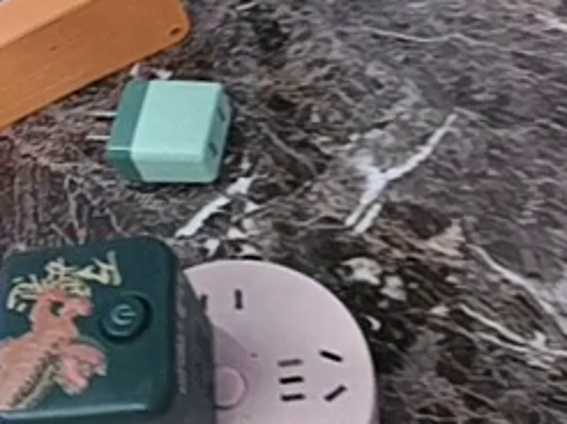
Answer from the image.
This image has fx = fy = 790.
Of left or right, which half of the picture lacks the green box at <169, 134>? right
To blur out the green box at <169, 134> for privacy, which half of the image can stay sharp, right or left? right
